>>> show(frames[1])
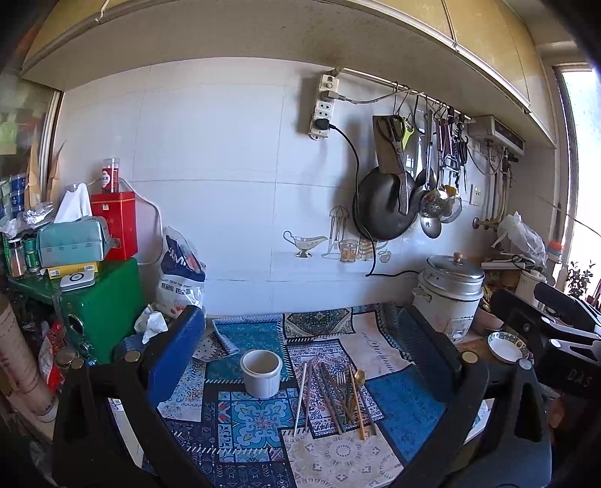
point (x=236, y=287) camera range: 67.8 cm
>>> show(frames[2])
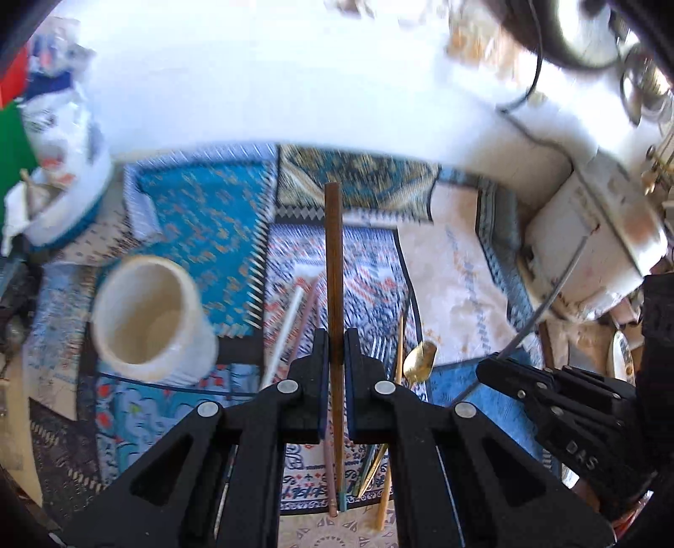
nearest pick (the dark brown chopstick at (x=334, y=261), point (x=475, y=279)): The dark brown chopstick at (x=334, y=261)
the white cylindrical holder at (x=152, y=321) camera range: 19.2 cm
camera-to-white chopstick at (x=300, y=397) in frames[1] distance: 45.0 cm
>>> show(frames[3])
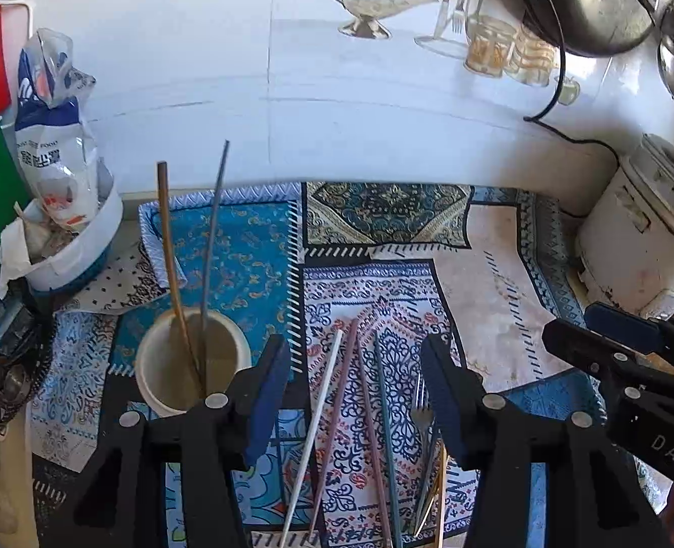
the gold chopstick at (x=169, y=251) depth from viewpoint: 20.3 cm
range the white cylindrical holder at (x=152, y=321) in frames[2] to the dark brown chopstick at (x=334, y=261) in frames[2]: 19.8 cm
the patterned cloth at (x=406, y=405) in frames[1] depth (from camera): 41.3 cm
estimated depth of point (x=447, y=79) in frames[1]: 43.8 cm
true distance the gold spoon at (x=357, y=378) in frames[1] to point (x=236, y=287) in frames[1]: 43.9 cm
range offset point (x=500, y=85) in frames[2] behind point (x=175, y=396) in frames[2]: 3.9 cm
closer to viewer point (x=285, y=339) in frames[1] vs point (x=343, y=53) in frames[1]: Point (x=343, y=53) in frames[1]
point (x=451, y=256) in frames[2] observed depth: 35.2 cm
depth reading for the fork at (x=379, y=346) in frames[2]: 26.3 cm
